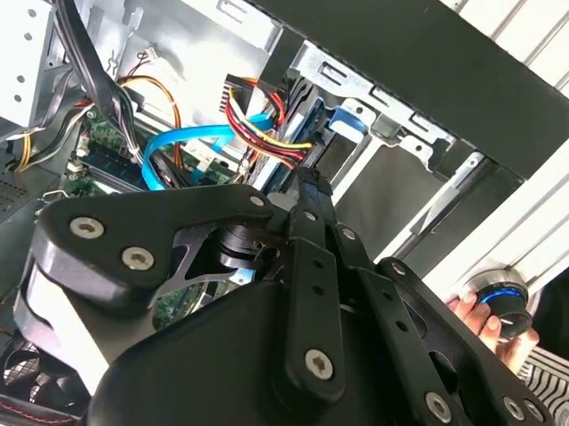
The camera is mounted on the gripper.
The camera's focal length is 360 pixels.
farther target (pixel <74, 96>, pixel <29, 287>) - Pixel <74, 96>.
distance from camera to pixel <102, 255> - 6.7 cm.
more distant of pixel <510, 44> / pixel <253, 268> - Pixel <510, 44>.
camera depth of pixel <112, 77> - 25.6 cm.
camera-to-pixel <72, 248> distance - 6.5 cm.
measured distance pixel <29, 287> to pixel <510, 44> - 36.6 cm.
